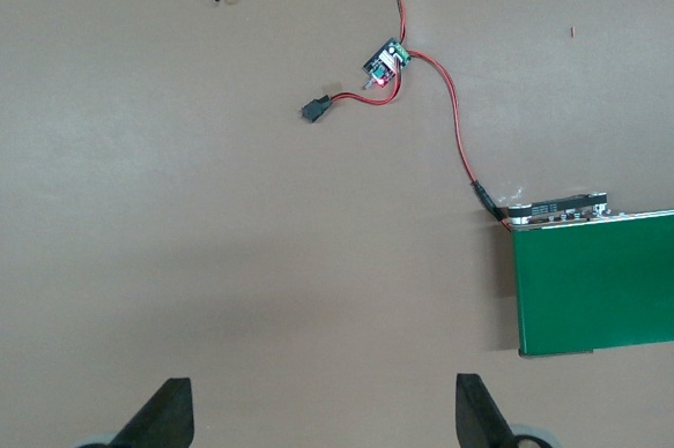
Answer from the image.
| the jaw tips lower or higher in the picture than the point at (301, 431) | higher |
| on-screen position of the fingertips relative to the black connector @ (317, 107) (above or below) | below |
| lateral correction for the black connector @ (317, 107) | left by 3.7 centimetres |
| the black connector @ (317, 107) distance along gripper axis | 39.8 centimetres |
